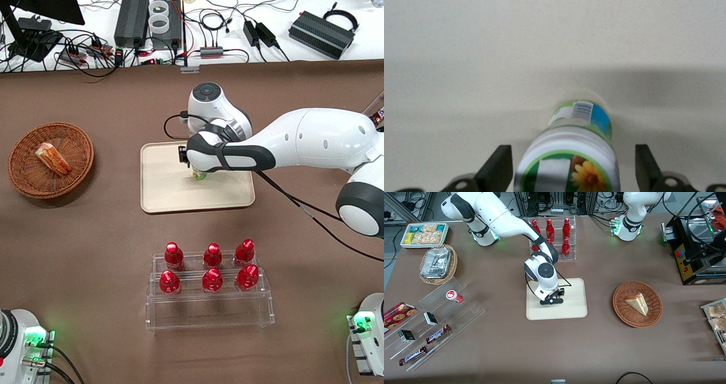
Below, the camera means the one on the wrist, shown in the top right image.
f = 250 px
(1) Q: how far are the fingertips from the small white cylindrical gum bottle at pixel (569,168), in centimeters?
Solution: 3.3 cm
